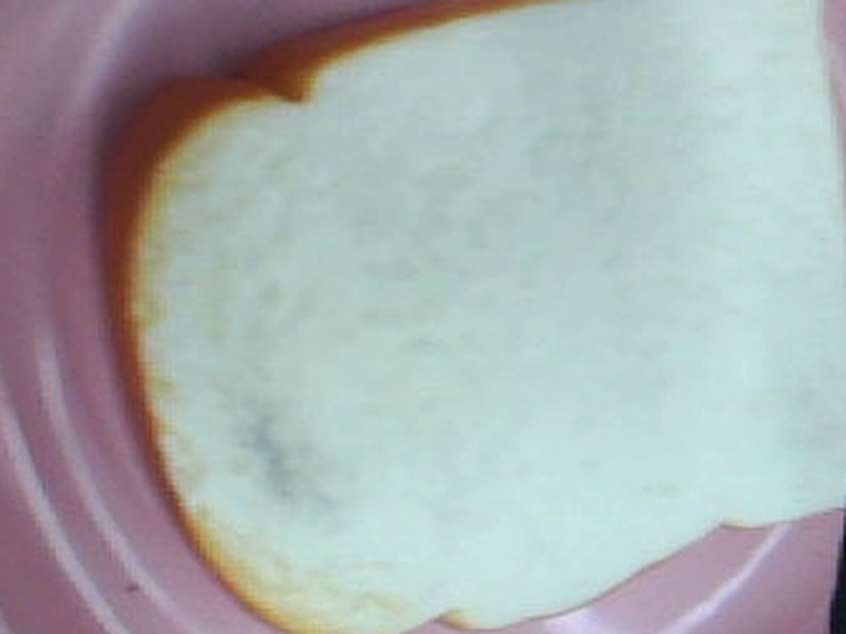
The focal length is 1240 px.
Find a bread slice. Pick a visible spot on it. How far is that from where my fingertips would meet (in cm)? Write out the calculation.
Where the fingertips would meet: at (373, 570), depth ≈ 12.1 cm
Bread slice: at (488, 311), depth ≈ 19.9 cm
Forward = object depth − fingertip depth = 19.9 − 12.1 = 7.8 cm
Right of the fingertips ≈ 1.8 cm
Down from the fingertips ≈ -2.1 cm
Distance = √(forward² + right² + down²) = √(7.8² + 1.8² + (-2.1)²) = 8.3 cm
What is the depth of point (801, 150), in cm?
21.5
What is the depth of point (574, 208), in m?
0.201
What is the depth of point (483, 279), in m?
0.198
